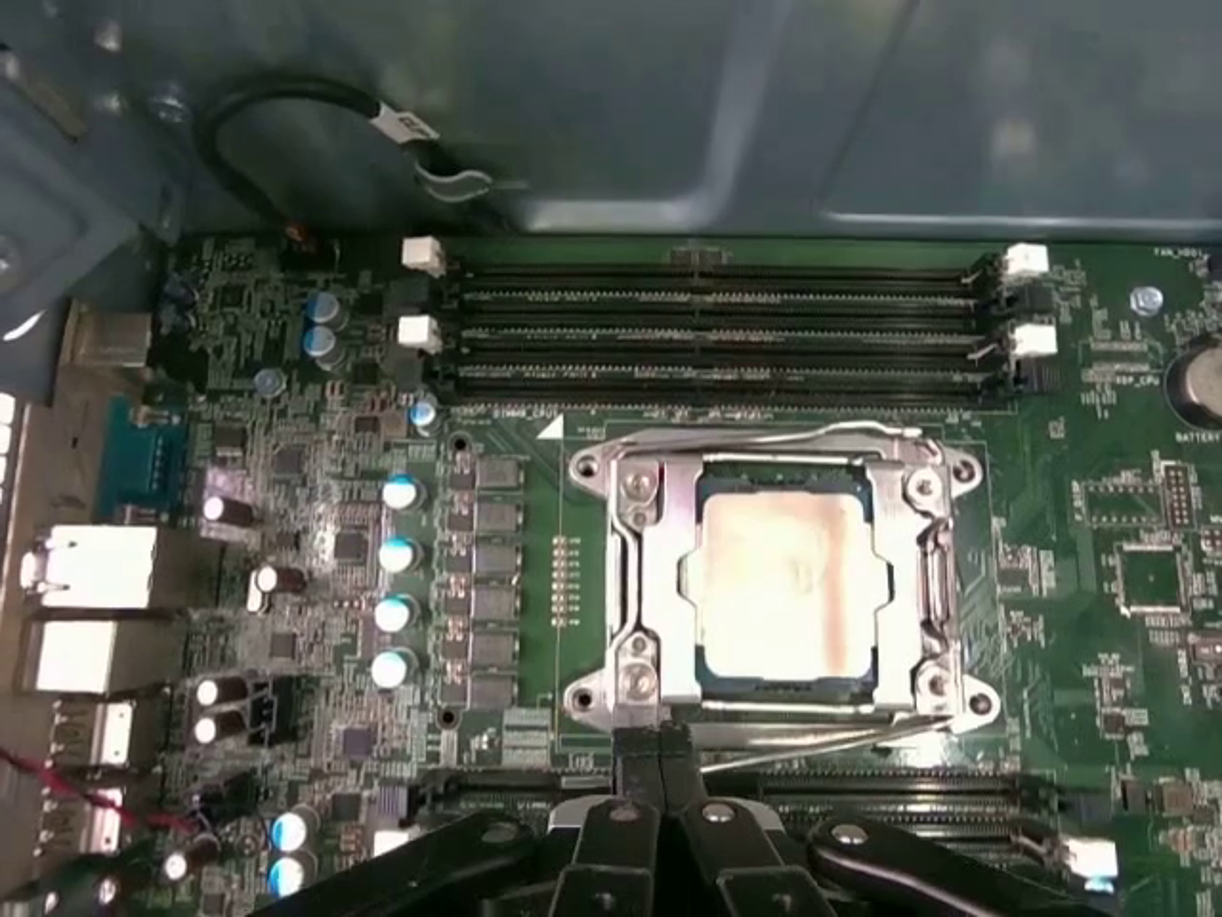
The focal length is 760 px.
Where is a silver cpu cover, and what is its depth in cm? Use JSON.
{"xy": [770, 591], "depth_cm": 17.6}
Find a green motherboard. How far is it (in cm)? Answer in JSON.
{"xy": [1089, 539], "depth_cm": 18.6}
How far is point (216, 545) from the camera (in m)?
0.183
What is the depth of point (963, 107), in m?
0.151
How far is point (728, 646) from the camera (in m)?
0.174
